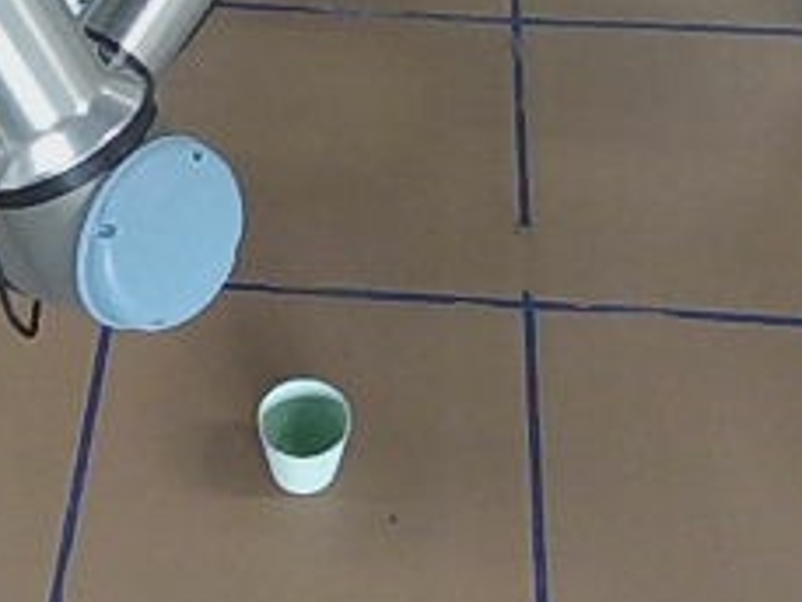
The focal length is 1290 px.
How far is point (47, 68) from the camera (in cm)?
71.4
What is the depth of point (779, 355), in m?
1.211
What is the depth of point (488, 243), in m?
1.284
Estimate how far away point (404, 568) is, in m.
1.086
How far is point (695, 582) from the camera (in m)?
1.079
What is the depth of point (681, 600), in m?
1.067
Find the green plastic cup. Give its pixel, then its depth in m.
(302, 421), 1.125 m
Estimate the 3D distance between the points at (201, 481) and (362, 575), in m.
0.164
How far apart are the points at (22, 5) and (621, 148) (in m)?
0.822
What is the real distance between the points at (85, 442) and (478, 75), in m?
0.602
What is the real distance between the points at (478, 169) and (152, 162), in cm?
67.4
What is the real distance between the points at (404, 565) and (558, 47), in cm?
66.2
